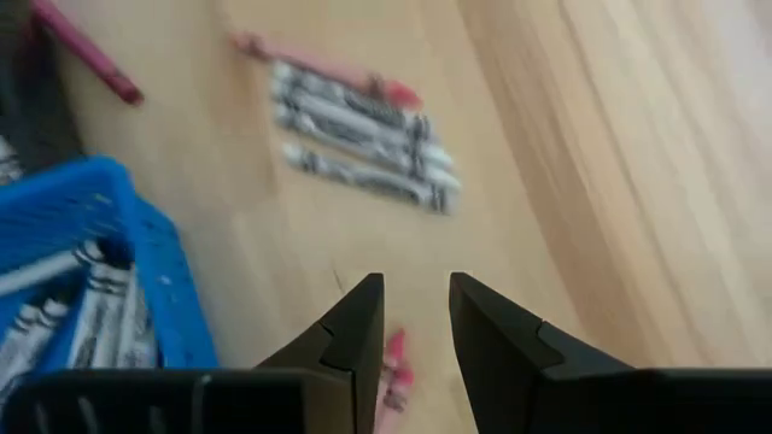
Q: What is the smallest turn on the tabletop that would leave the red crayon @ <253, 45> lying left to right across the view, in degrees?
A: 20°.
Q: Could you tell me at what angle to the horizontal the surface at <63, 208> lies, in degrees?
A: 80°.
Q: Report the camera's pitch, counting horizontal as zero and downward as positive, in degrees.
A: 82°.
